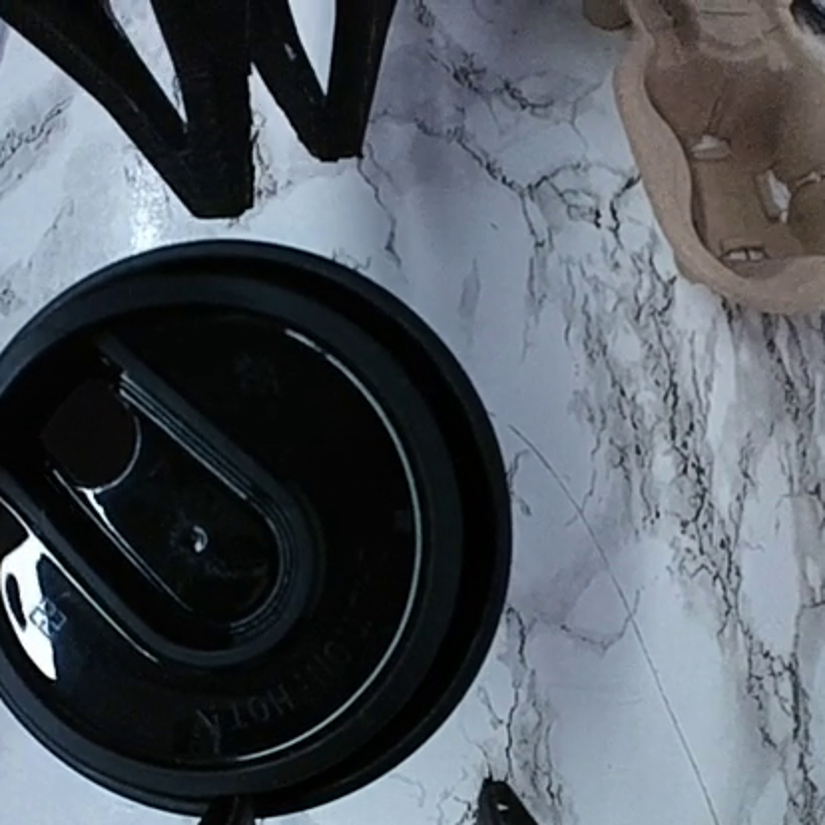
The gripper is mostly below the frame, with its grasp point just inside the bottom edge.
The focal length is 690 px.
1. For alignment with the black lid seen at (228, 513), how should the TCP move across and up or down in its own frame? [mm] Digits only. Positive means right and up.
-18, 43
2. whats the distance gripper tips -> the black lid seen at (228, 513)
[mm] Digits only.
50
